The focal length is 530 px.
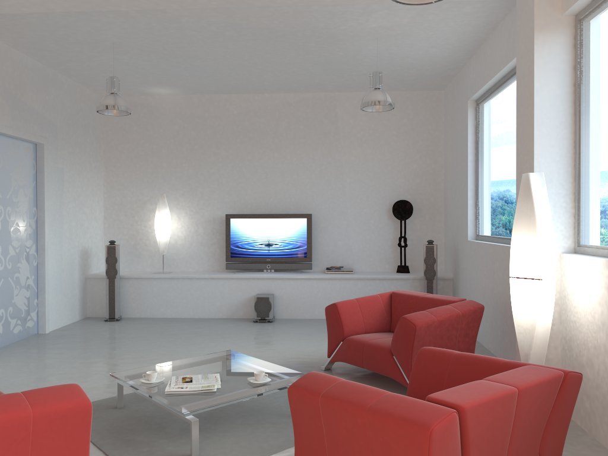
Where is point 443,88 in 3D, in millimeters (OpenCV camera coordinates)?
(2147, -2156, 8120)

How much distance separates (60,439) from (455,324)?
318 cm

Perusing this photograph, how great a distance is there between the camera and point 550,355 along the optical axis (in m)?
4.03

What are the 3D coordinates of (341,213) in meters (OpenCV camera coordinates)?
(0.59, -0.23, 8.40)

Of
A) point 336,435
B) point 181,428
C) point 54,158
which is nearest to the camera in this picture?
point 336,435

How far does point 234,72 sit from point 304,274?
10.2 ft

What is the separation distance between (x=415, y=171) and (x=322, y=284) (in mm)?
2342

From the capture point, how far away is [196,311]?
7943 mm

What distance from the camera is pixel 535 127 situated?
4.02m

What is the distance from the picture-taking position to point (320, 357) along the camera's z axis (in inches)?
221

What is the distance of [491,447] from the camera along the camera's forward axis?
2199 mm

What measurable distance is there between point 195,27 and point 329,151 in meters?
3.36

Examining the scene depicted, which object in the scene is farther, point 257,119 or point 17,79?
point 257,119

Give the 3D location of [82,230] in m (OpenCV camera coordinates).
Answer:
(-3.32, 0.04, 7.89)

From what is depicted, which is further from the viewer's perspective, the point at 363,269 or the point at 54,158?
the point at 363,269

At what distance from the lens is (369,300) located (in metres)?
5.17

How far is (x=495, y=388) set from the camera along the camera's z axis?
7.35 feet

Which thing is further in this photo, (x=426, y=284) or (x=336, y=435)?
(x=426, y=284)

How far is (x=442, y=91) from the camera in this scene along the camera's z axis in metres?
8.29

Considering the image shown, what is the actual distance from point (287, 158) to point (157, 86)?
225 centimetres

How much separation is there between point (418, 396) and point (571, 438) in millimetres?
1258

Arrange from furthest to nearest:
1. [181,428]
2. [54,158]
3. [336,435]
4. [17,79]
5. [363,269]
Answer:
1. [363,269]
2. [54,158]
3. [17,79]
4. [181,428]
5. [336,435]

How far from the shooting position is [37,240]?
6.86 metres
